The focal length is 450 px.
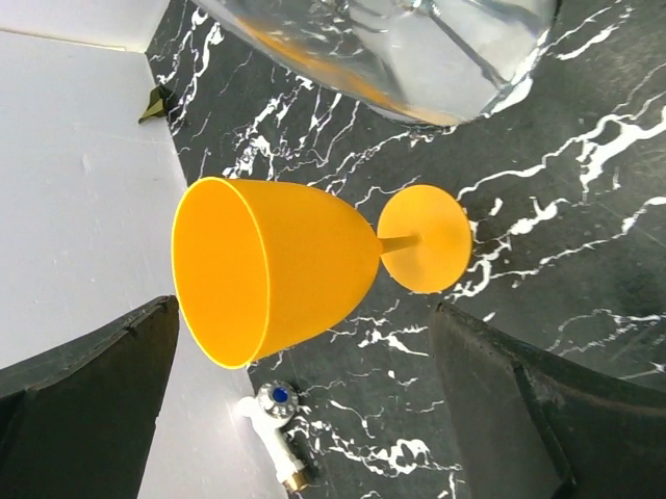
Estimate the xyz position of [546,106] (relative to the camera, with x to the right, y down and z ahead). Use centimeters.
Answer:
(11.7, -7.9, 25.3)

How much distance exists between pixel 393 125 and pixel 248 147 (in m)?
0.177

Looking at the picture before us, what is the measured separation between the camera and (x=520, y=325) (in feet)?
0.901

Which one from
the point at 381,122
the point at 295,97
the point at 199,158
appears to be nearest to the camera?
the point at 381,122

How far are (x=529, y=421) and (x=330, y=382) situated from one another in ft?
1.070

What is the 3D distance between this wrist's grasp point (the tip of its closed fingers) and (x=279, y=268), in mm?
28

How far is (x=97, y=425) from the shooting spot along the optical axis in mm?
90

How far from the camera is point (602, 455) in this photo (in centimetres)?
6.4

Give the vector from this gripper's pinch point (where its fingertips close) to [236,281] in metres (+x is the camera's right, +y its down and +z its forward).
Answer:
(-0.039, -0.003, 0.078)

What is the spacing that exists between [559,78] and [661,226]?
0.301ft

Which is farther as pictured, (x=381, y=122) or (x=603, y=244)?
(x=381, y=122)

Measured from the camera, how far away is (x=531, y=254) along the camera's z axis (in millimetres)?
267

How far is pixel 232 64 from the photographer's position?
44.9 centimetres

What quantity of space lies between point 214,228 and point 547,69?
199 millimetres

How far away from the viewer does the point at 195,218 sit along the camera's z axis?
8.45 inches

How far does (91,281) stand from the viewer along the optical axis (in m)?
0.433

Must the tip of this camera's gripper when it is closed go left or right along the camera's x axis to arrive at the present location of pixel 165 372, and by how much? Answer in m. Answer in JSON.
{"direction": "left", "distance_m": 0.041}

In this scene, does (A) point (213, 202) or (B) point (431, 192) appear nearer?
(A) point (213, 202)

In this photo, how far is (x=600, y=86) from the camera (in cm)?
23.4

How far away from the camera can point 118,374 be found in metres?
0.100

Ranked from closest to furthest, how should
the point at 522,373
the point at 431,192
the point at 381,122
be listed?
the point at 522,373 → the point at 431,192 → the point at 381,122

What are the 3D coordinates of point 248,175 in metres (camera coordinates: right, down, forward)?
(-0.086, -0.075, 0.449)

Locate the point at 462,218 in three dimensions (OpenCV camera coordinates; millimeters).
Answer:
(82, -20, 293)

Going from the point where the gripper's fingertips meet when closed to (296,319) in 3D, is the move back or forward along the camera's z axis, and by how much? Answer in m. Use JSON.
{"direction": "forward", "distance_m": 0.038}

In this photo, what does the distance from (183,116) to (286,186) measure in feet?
1.238

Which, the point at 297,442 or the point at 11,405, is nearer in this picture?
the point at 11,405

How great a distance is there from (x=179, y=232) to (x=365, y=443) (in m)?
0.252
